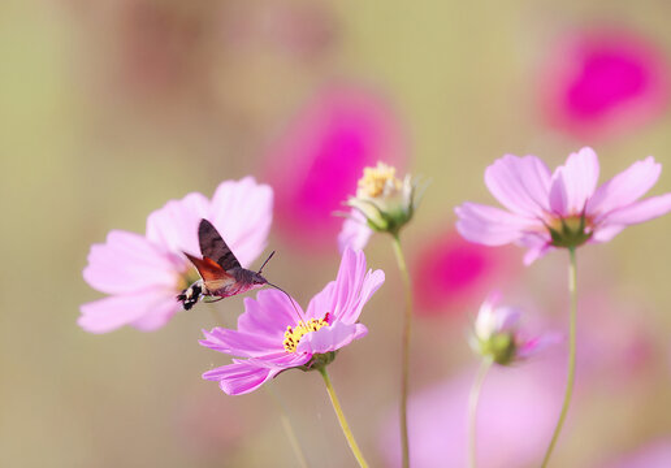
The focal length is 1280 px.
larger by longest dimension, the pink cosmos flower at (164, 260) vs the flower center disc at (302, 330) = pink cosmos flower
